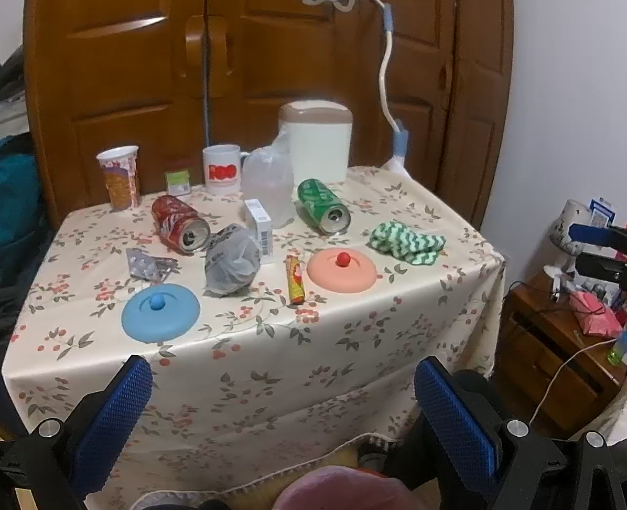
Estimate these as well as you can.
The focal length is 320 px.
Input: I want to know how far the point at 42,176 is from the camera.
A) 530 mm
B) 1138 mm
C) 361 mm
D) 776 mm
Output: A)
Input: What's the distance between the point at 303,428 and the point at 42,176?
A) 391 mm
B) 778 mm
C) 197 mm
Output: B)
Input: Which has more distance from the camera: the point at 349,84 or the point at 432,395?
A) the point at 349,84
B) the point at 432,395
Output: A)
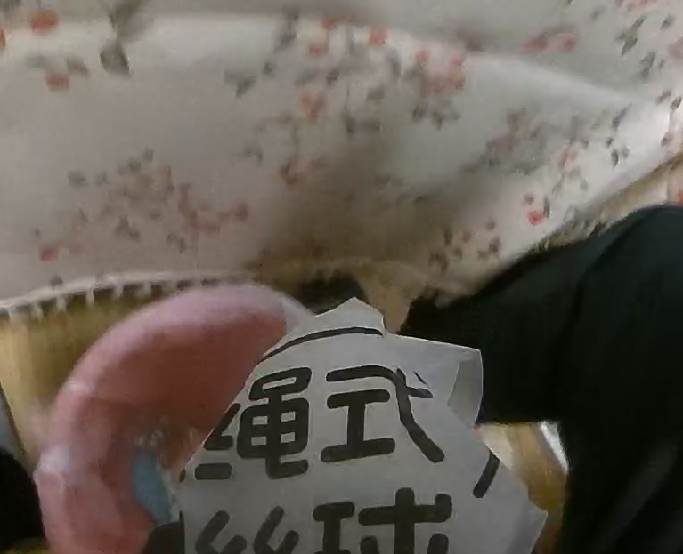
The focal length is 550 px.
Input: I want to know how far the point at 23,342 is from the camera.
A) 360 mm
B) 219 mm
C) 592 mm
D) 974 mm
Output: C)
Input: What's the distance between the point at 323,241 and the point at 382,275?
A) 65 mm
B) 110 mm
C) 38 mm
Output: B)
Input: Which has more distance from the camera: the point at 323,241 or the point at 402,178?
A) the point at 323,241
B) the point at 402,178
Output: A)
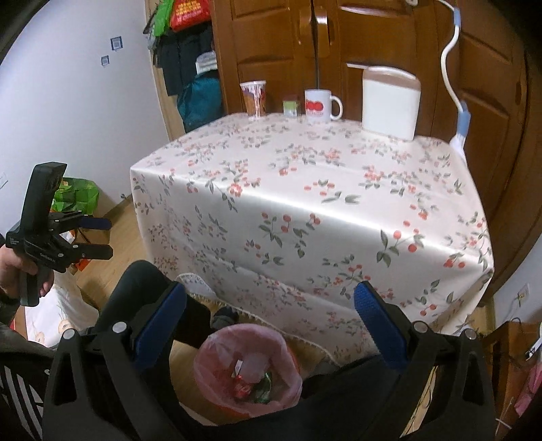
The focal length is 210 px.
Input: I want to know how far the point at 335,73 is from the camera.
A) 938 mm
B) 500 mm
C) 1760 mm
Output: B)
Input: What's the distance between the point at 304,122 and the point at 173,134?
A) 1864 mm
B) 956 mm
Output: A)
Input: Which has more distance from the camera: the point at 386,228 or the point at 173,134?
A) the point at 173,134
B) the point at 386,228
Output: A)
